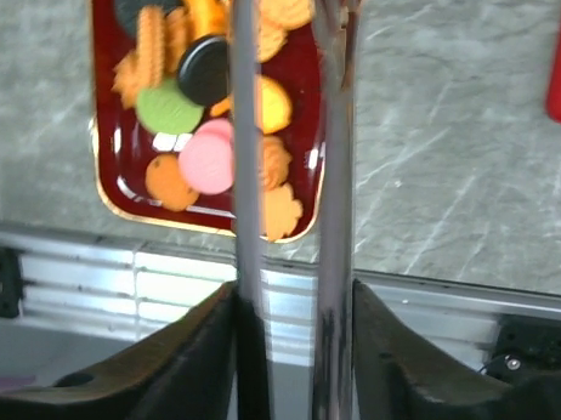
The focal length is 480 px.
[request] To grab the orange cookie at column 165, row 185, should the gripper move toward the left or right side of the image?
[reply] left
[request] Suppose the tray at column 125, row 151 gets nudged to the left in the picture; would it end up more centred?
[reply] no
[request] If you cut the photo in half but wanted to keep the orange cookie, which half would you keep, left or right?
[reply] left
